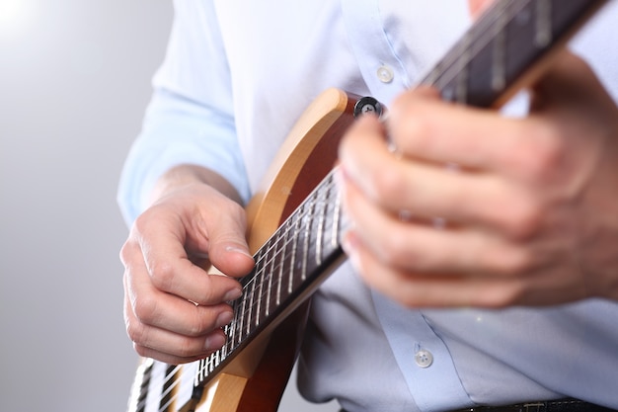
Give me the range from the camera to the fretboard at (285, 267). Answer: 77.1cm
